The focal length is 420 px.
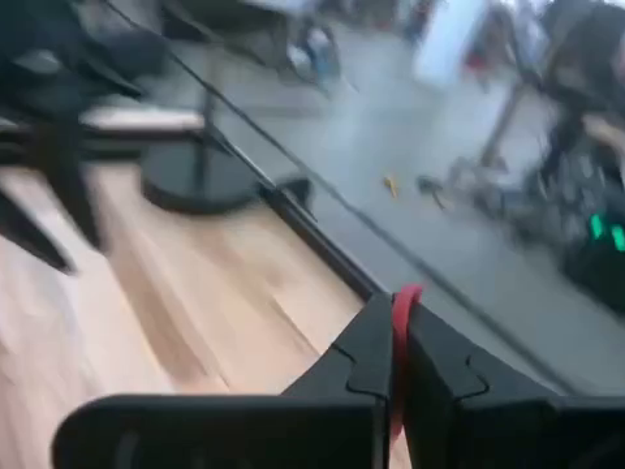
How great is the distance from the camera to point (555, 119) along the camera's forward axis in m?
2.788

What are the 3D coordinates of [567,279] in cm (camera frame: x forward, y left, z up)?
(249.3, -157.5, -27.9)

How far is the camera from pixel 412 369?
8.1 centimetres

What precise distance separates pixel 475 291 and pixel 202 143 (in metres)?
1.926

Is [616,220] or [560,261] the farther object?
[560,261]

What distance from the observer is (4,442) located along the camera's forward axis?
28.6cm

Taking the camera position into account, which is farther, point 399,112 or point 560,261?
point 399,112

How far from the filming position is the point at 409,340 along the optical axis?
0.269 ft

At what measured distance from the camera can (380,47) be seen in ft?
15.498

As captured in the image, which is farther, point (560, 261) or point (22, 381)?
point (560, 261)

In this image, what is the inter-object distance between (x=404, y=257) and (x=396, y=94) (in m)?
2.717

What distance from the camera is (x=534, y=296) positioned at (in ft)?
7.426

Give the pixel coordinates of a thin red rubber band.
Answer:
(401, 341)

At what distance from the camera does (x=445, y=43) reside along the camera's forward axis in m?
4.309

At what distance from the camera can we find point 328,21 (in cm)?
483.1

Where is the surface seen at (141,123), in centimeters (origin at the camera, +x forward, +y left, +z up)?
(68.6, 26.4, 17.3)

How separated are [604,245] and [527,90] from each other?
1551mm

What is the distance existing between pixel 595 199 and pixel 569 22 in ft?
3.903
